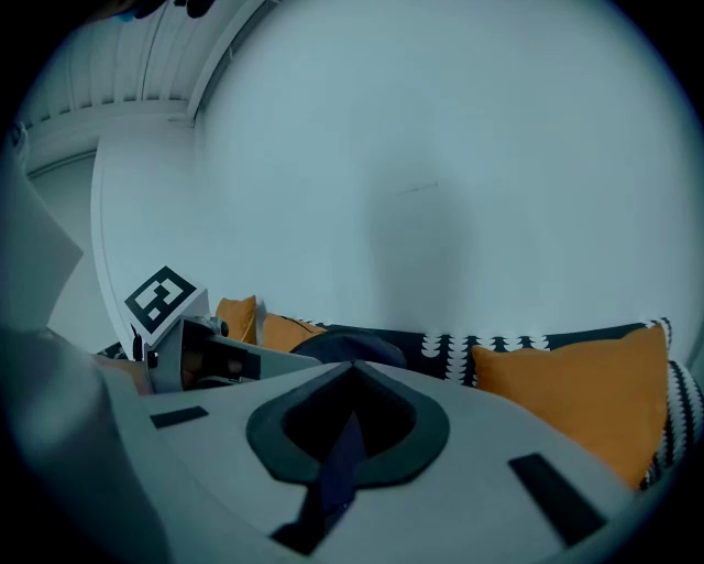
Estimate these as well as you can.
[request] The point at (x=222, y=282) — depth? Measure in cm. Answer in JSON.
[reply] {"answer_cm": 120.1}
[request] How far are the point at (x=222, y=282) and the point at (x=459, y=171) from each other? Measure in cm. Answer in JSON.
[reply] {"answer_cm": 164.4}
[request] The point at (x=256, y=299) and the point at (x=279, y=231): distance? Measure in cm. Answer in JSON.
[reply] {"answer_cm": 51.4}
